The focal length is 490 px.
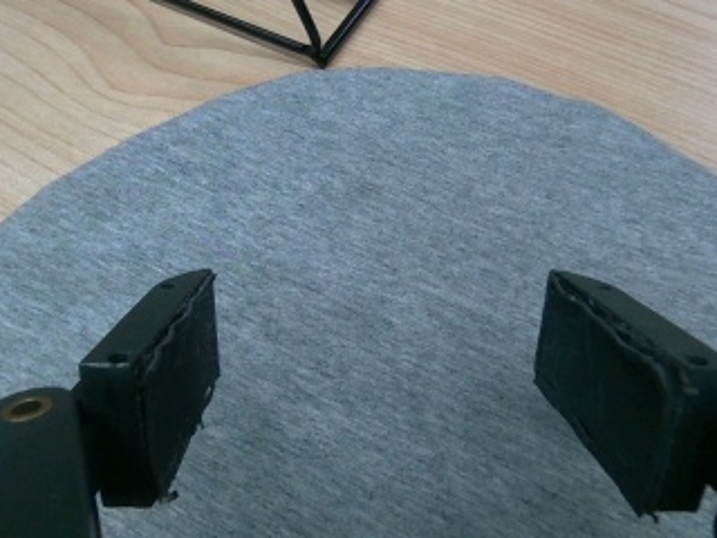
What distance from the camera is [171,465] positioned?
0.228 ft

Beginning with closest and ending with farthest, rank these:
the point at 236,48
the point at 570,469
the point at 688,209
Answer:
1. the point at 570,469
2. the point at 688,209
3. the point at 236,48

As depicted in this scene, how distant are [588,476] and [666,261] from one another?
5.8 cm

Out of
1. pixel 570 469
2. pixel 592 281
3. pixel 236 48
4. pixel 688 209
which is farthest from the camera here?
pixel 236 48

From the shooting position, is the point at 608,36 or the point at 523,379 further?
the point at 608,36

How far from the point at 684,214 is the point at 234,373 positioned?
0.124 metres

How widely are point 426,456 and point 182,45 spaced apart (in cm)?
15.2

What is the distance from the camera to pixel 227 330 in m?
0.121

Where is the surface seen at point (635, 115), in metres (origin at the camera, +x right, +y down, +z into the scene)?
(0.086, -0.048, 0.154)

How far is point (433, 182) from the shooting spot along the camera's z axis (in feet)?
0.452

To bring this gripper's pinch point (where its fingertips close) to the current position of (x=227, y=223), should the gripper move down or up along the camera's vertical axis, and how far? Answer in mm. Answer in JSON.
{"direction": "up", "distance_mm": 19}

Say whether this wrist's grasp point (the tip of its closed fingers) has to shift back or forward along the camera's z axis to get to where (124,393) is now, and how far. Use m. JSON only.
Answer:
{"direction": "back", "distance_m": 0.052}

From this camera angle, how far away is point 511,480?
108 millimetres

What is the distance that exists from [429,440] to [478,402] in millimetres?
15

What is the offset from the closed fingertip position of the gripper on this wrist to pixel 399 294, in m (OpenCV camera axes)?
(0.007, 0.000, 0.012)

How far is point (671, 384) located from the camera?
66 mm

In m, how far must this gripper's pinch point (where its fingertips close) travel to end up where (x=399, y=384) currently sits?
0.022

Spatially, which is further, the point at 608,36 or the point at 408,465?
the point at 608,36

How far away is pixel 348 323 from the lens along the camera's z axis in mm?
122

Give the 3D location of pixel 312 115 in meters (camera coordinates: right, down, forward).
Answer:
(-0.014, -0.046, 0.145)

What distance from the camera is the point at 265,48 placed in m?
0.165

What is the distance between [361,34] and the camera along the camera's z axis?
16.7 cm

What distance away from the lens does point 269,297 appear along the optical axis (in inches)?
4.90

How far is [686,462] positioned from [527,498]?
47mm

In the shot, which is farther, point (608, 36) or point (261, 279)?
point (608, 36)

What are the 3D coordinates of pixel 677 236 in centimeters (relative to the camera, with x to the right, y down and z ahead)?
(8.3, -0.8, 13.0)
